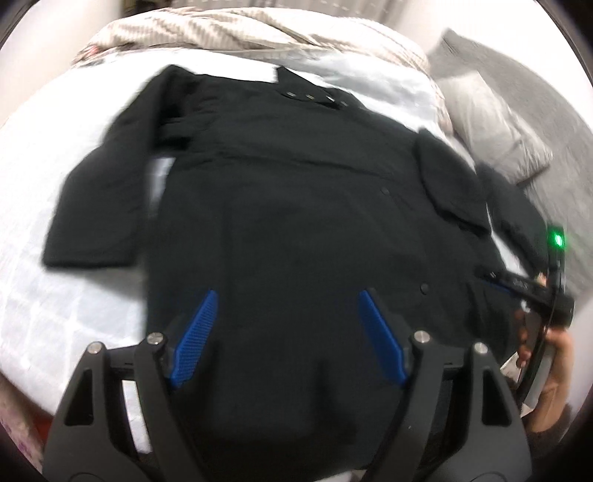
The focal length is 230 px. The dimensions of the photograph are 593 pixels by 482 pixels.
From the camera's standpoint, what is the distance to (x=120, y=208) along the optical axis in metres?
0.166

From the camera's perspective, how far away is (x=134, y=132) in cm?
18.8

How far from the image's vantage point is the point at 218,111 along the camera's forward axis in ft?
1.113

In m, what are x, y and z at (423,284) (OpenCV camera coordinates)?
(0.171, 0.064, 0.249)

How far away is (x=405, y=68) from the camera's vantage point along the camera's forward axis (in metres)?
0.644

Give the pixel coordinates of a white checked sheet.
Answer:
[44,289]

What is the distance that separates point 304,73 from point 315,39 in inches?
6.07

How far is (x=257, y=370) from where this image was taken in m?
0.157

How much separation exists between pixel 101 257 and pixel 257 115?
1.098 feet

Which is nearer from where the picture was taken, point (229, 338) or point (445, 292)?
point (229, 338)

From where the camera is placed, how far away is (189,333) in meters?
0.078

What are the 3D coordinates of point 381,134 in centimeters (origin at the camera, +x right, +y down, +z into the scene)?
(21.4, -22.9, 45.9)

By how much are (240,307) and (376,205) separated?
229mm

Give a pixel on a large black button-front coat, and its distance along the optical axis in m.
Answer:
[296, 207], 0.263 m

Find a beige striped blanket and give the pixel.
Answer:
[222, 29]

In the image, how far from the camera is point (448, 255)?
0.289 m

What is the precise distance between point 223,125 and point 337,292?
0.952 ft

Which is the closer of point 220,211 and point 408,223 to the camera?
point 220,211

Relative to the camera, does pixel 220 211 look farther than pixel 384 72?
No

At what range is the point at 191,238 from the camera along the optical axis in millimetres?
206
